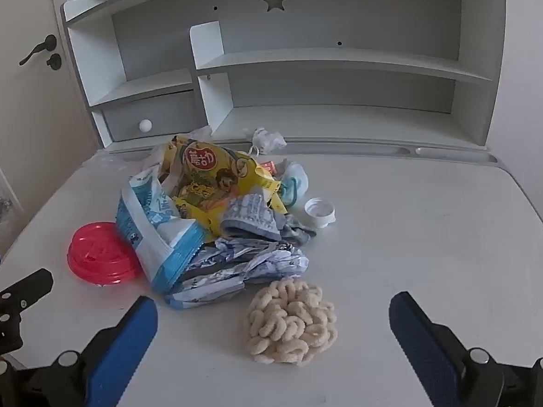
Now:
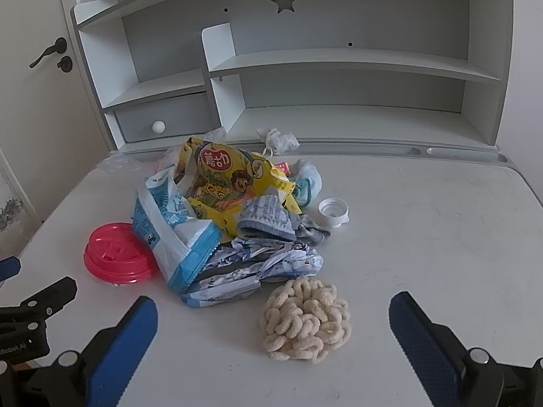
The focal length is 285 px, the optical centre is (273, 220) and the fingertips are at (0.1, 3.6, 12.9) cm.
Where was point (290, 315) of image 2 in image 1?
[274, 317]
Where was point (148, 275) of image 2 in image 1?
[132, 276]
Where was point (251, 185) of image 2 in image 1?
[236, 184]
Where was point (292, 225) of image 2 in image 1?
[277, 224]
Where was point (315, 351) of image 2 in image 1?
[300, 354]
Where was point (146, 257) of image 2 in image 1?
[129, 257]
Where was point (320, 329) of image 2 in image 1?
[305, 332]
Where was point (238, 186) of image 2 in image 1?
[222, 185]
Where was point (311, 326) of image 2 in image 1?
[296, 329]
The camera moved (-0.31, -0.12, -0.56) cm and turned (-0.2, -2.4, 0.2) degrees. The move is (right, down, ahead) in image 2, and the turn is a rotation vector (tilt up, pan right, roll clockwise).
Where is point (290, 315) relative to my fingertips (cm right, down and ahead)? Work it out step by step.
Same point in image 1: (274, 317)
Lens distortion: small
With the camera's turn undone = (274, 317) rotated by (0.2, 2.4, -0.2) degrees = (286, 316)
Parallax in x = 286 - 290 = -4 px, too small to triangulate
Estimated depth ≈ 18.5 cm
Right of the camera ≈ 1.2 cm
Down from the camera ≈ 6.5 cm
Offset = (right, down, depth) - fingertips = (1.2, 6.5, 18.5) - (0.1, 3.6, 12.9) = (1.1, 2.9, 5.6) cm
Is that point where the fingertips would close? no
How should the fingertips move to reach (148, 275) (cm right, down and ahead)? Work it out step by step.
Same point in image 1: (132, 276)
Lens distortion: too large to triangulate
Estimated depth ≈ 25.5 cm
Right of the camera ≈ -12.2 cm
Down from the camera ≈ 5.4 cm
Offset = (right, down, depth) - fingertips = (-12.2, 5.4, 25.5) - (0.1, 3.6, 12.9) = (-12.3, 1.8, 12.6) cm
Is that point where the fingertips would close? no
